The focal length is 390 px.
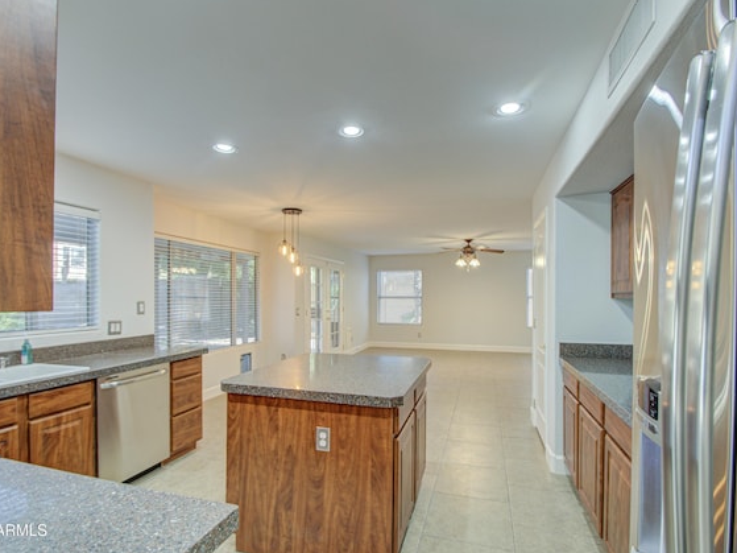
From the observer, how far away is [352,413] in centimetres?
190

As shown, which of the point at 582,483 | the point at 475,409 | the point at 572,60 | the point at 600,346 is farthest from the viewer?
the point at 475,409

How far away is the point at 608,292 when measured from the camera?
2.88 m

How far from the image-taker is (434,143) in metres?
2.62

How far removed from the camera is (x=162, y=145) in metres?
2.71

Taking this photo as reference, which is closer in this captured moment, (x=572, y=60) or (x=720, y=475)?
(x=720, y=475)

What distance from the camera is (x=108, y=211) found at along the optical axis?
3251mm

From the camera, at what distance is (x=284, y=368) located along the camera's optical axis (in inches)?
95.9

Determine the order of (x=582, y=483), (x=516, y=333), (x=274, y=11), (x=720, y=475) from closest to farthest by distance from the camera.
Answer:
(x=720, y=475) → (x=274, y=11) → (x=582, y=483) → (x=516, y=333)

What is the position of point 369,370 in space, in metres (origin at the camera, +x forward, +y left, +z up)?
(2.40, -0.01, -0.58)

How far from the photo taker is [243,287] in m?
5.87

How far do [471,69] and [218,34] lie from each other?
1.10 meters

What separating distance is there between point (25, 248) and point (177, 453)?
320 centimetres

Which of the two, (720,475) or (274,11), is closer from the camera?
(720,475)

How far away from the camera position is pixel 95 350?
10.3 feet

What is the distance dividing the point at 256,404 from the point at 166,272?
312 cm

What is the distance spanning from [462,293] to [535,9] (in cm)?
816

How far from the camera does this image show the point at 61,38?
5.18ft

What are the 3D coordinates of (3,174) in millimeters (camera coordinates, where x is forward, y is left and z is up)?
(558, 518, 144)

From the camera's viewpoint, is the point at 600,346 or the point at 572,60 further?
the point at 600,346

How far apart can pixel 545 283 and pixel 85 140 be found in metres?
3.65

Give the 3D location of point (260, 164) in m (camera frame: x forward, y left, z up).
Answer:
(3.09, 0.86, 0.89)

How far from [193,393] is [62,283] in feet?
4.25
